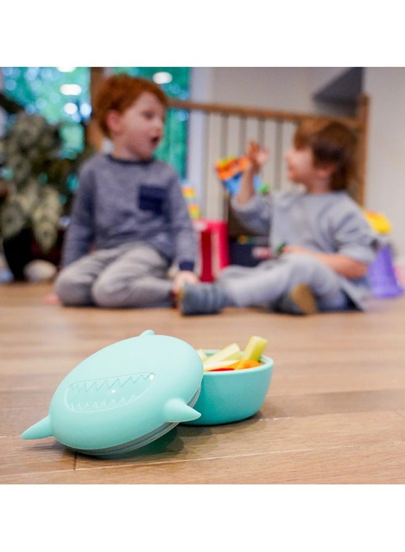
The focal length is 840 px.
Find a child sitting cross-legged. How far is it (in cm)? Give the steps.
Position in the image: (127, 211)
Edges: (121, 306), (136, 78)
Size in the image = √((136 − 121)² + (306 − 78)²) = 228 px
Real size ≈ 60.9 cm
Depth = focal length × real size / size in the image = 840 × 60.9 / 228 = 224.4 cm
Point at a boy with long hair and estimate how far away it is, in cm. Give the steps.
Position in the image: (299, 234)
Edges: (261, 306), (351, 131)
Size in the image = √((351 − 261)² + (306 − 131)²) = 197 px
Real size ≈ 51.5 cm
Depth = focal length × real size / size in the image = 840 × 51.5 / 197 = 219.6 cm
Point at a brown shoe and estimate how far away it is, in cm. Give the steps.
Position in the image: (298, 301)
Edges: (277, 305), (315, 299)
Size in the image = √((315 − 277)² + (305 − 299)²) = 38 px
Real size ≈ 9.2 cm
Depth = focal length × real size / size in the image = 840 × 9.2 / 38 = 203.4 cm
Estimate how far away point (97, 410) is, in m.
1.000
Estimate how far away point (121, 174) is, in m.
2.245
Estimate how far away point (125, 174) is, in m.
2.245
